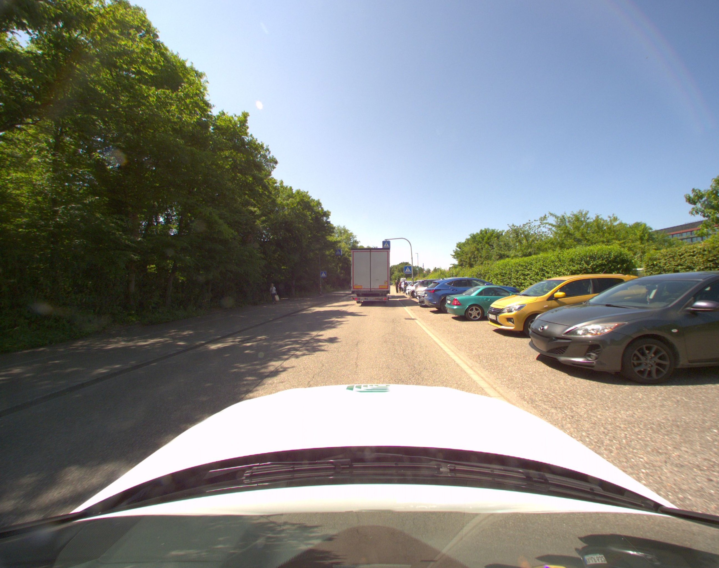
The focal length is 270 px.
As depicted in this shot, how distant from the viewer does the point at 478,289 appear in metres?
10.2

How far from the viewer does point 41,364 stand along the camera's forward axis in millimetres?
5508

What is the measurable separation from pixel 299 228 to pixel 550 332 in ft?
78.9

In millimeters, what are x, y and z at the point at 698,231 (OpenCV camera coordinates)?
(9110, -1356, 7349)

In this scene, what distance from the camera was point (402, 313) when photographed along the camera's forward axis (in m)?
13.5

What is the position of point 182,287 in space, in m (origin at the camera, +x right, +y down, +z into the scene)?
(-10.04, 0.29, 14.87)

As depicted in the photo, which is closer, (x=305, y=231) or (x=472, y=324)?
(x=472, y=324)

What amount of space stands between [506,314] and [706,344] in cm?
344

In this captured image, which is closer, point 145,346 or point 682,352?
point 682,352

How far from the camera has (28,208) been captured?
344 inches

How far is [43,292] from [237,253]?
8.30 metres

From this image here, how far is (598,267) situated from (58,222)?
1948cm

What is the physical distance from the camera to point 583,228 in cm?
1638

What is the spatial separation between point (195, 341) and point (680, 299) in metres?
10.8

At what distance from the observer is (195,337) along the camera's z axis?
8274 millimetres

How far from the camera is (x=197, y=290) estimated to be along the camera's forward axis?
14.5 m

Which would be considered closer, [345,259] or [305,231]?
[305,231]

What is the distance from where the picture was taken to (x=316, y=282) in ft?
134

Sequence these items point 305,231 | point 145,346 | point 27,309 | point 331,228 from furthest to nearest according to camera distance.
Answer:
point 331,228 > point 305,231 > point 27,309 > point 145,346

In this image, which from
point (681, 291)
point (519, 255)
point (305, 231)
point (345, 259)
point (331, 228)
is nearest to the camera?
point (681, 291)

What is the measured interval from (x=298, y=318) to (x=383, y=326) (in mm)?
4899

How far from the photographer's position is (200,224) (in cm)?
1377

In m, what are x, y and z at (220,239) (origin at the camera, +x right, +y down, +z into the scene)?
(-8.24, -2.41, 15.39)
